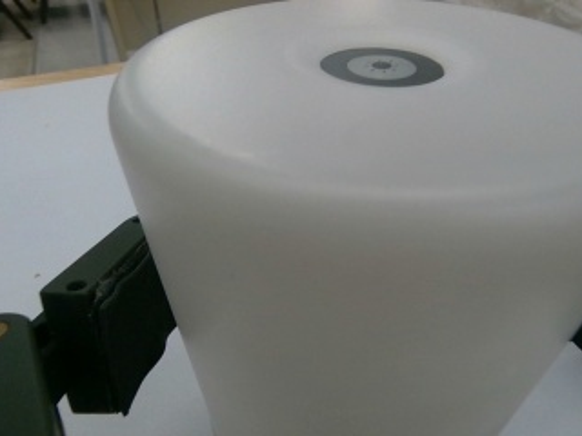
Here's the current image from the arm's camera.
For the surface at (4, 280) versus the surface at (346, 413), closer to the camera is the surface at (346, 413).
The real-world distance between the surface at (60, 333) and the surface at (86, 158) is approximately 23.1 cm.
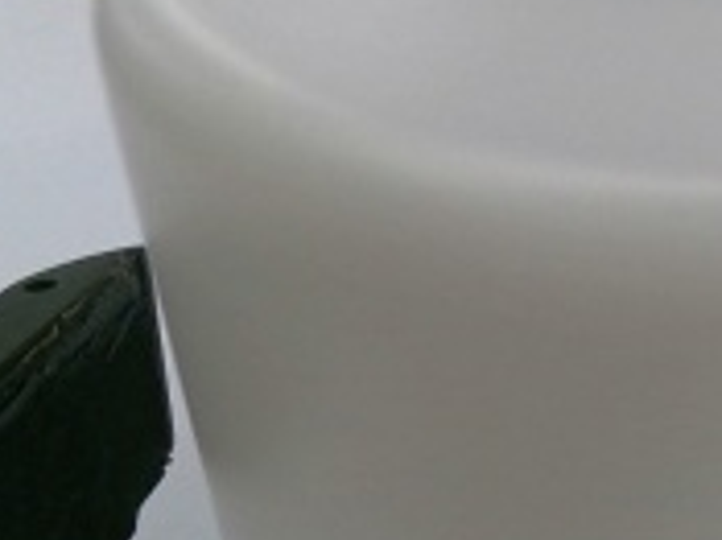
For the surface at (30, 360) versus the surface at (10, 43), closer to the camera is the surface at (30, 360).
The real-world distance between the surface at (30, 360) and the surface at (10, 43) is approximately 28.5 cm.
